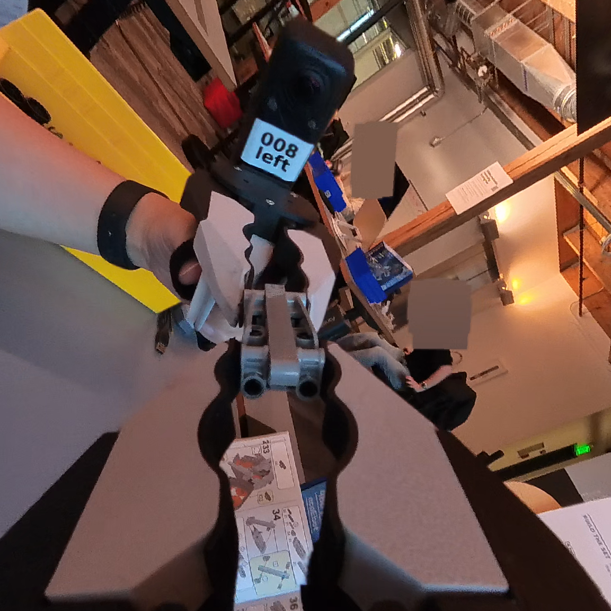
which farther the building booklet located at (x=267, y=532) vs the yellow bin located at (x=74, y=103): The yellow bin
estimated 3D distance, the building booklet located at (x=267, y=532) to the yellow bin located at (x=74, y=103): 0.561 metres
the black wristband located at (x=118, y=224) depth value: 0.314 metres
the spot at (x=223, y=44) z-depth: 1.800 metres
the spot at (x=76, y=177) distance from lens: 0.322 metres
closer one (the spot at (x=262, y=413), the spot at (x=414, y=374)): The spot at (x=262, y=413)
